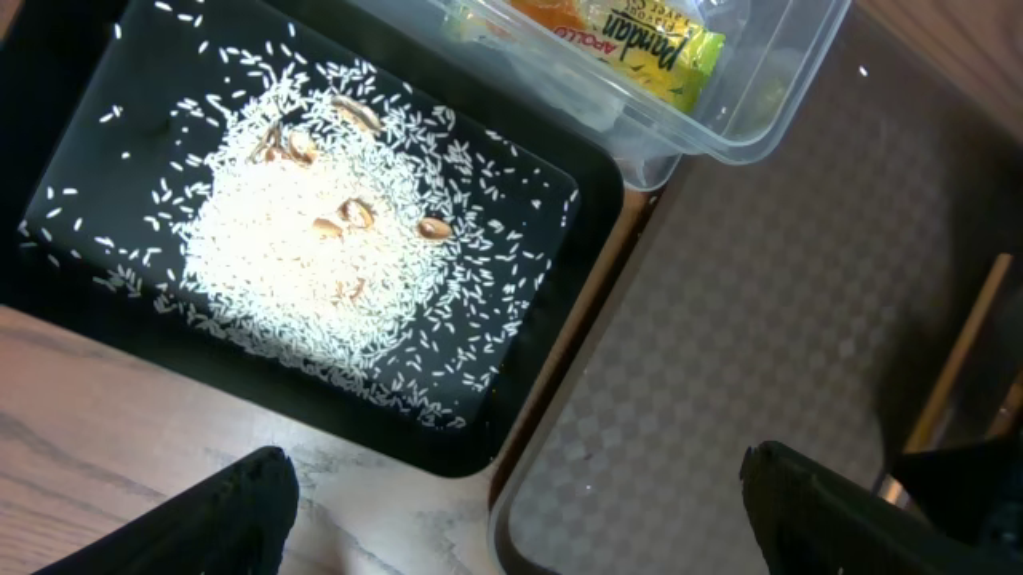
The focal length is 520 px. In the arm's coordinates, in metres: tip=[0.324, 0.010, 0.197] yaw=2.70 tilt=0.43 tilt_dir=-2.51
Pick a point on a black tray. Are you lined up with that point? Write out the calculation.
Black tray: at (61, 32)
Going straight down, the gripper lands at: (434, 319)
Offset right in the image ≈ -0.167 m
Offset up in the image ≈ 0.134 m
Image right, in the arm's axes = (cos(yaw), sin(yaw)) = (cos(2.70), sin(2.70)) = (-0.904, 0.427)
Image up, in the arm's axes = (-sin(yaw), cos(yaw)) = (-0.427, -0.904)
Move = offset right · image right + offset up · image up = -0.167 · (-0.904, 0.427) + 0.134 · (-0.427, -0.904) = (0.094, -0.192) m
New position = tip + move = (0.324, 0.010) + (0.094, -0.192) = (0.418, -0.182) m
Length of the move = √(0.094² + (-0.192)²) = 0.214 m
Lined up (within 0.02 m)? 0.214 ≥ 0.02, so no
